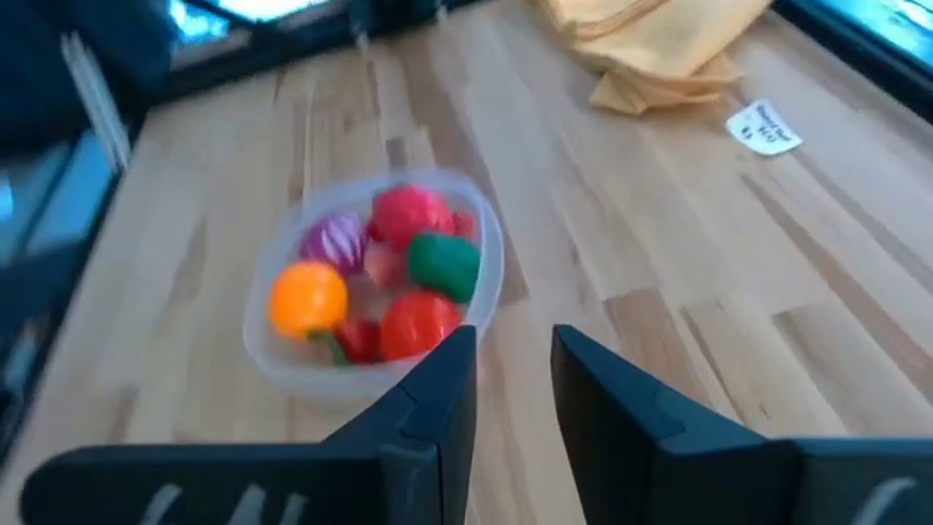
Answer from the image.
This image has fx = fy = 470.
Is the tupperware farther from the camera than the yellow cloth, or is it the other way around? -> the yellow cloth
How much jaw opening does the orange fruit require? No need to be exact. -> 51 mm
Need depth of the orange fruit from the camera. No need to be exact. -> 309 mm
